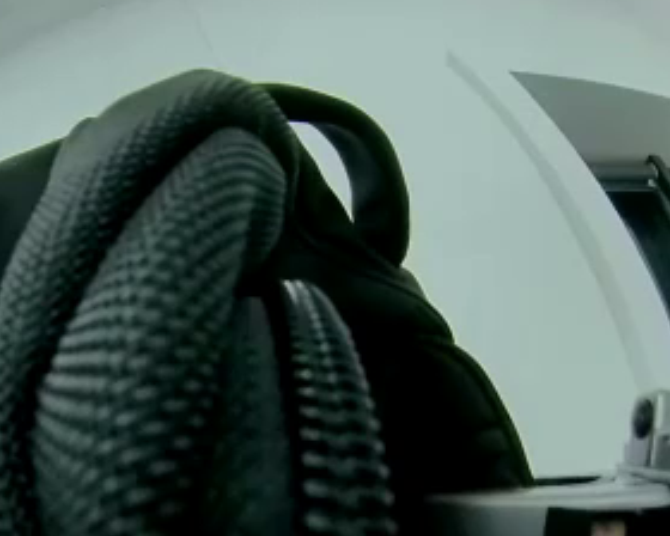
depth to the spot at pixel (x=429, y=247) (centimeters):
62
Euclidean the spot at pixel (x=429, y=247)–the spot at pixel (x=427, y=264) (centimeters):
3
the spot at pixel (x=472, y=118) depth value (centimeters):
80
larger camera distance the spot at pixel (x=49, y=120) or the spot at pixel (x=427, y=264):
spot at pixel (x=49, y=120)
